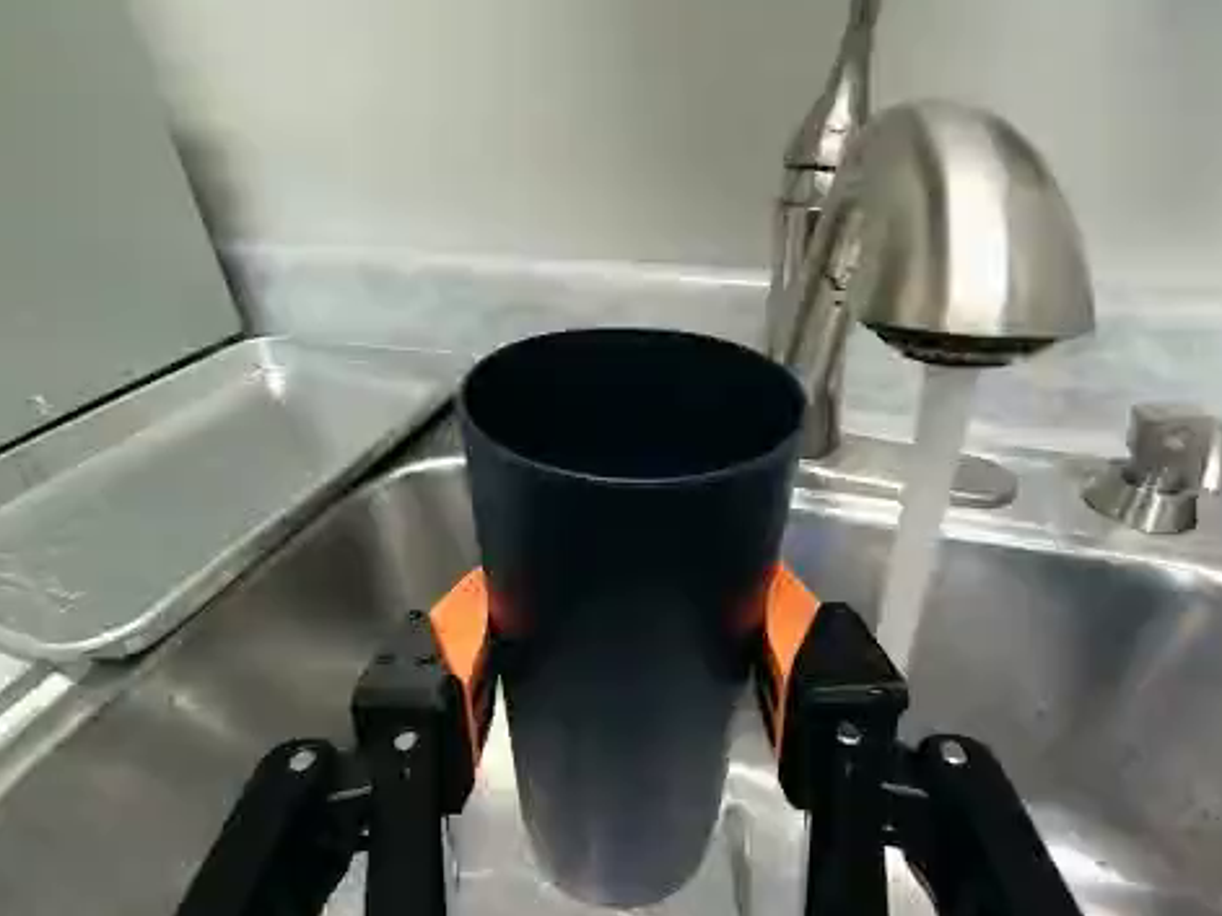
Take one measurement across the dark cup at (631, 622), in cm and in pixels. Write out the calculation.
Real span ~ 16.5 cm
Edge pixels: (631, 330), (631, 904)
Span in pixels = 904 - 330 = 574 px
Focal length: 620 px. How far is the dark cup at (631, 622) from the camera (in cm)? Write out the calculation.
Depth = focal length * real span / span in pixels = 620 * 16.5 / 574 = 17.8 cm
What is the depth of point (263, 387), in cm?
52.4
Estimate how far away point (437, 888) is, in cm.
9.6
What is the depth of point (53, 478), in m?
0.402
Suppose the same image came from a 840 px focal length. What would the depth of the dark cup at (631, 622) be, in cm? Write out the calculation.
Depth = focal length * real span / span in pixels = 840 * 16.5 / 574 = 24.1 cm
